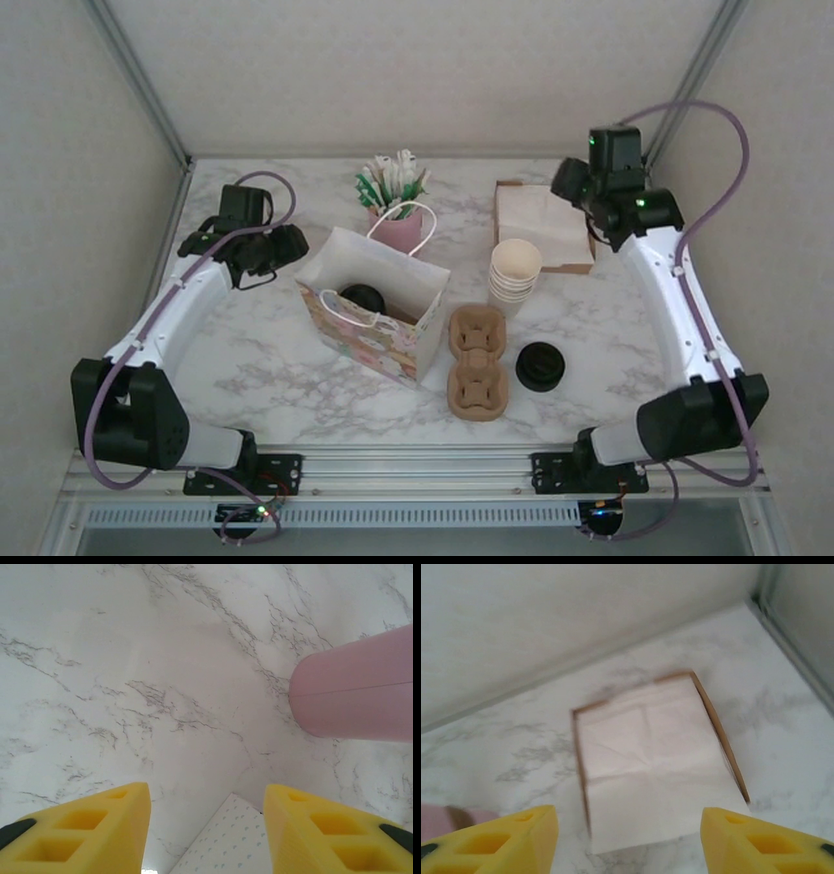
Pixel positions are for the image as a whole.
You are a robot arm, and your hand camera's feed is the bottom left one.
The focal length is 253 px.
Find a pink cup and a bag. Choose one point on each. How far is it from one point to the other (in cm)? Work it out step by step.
Pink cup: at (352, 692), depth ~ 22.0 cm
Bag: at (225, 845), depth ~ 21.2 cm
Difference across the image ~ 17.2 cm
Depth difference = 22.0 - 21.2 = 0.8 cm
Total distance = sqrt(difference across the image**2 + depth difference**2) = sqrt(17.2**2 + 0.8**2) = 17.2 cm
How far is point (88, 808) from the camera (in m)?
0.07
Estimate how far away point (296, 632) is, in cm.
30.0
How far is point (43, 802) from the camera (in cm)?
20.8
